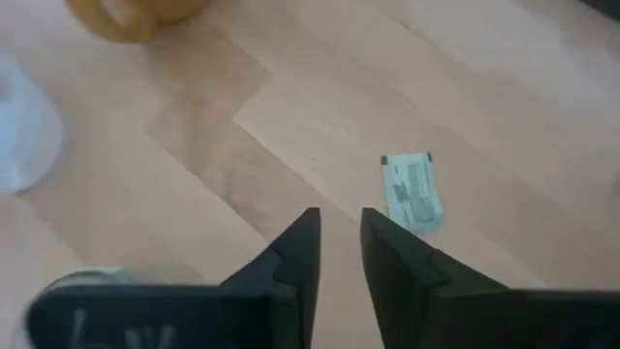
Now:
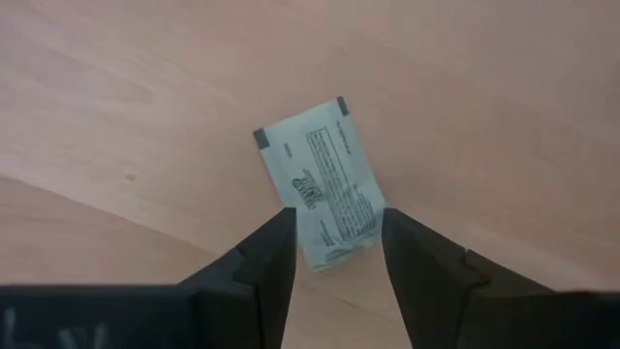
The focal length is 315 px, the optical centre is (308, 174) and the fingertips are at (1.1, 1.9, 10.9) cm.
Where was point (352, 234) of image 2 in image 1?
[420, 221]
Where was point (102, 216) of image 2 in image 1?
[293, 175]
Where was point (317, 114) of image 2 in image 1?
[415, 157]
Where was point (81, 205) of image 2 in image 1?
[286, 166]
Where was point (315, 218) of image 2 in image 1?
[401, 207]
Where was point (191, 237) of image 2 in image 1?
[334, 200]
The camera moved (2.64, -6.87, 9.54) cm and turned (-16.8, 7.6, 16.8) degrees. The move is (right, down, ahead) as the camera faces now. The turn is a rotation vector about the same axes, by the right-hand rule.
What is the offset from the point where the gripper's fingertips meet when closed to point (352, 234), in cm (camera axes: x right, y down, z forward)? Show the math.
Same point in image 1: (420, 221)
Lens distortion: small
Corrected for the turn = (420, 221) rotated by (16.8, -7.6, -16.8) degrees = (371, 101)
Shift in y = 101 − 234 = -133 px
Pixels from centre = 101 − 174 = -73 px
Depth = (focal length × move down − pixels from centre × move ahead) ÷ shift = (315 × (-6.87) − (-73) × 9.54) ÷ (-133) = (-2164.05 − (-696.42)) ÷ (-133) = -1467.63 ÷ (-133) = 11.0 cm
Right of the camera = (x − centre x) × depth ÷ focal length = (352 − 308) × 11.0 ÷ 315 = 1.5 cm
Down from the camera = (y − centre y) × depth ÷ focal length = (234 − 174) × 11.0 ÷ 315 = 2.1 cm
From the fingertips = (right, down, depth) − fingertips = (1.5, 2.1, 11.0) − (1.1, 1.9, 10.9) = (0.4, 0.2, 0.1) cm
Would the fingertips close on that exact spot? yes
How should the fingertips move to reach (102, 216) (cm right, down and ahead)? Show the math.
Same point in image 1: (293, 175)
Lens distortion: small
Corrected for the turn = (293, 175) rotated by (16.8, -7.6, -16.8) degrees = (236, 92)
Shift in x = 236 − 102 = 134 px
Pixels from centre = 236 − 308 = -72 px
Depth = (focal length × move right − pixels from centre × move ahead) ÷ shift = (315 × 2.64 − (-72) × 9.54) ÷ 134 = (831.6 − (-686.88)) ÷ 134 = 1518.48 ÷ 134 = 11.3 cm
Right of the camera = (x − centre x) × depth ÷ focal length = (102 − 308) × 11.3 ÷ 315 = -7.4 cm
Down from the camera = (y − centre y) × depth ÷ focal length = (216 − 174) × 11.3 ÷ 315 = 1.5 cm
From the fingertips = (right, down, depth) − fingertips = (-7.4, 1.5, 11.3) − (1.1, 1.9, 10.9) = (-8.5, -0.4, 0.4) cm
Would the fingertips close on that exact spot? no
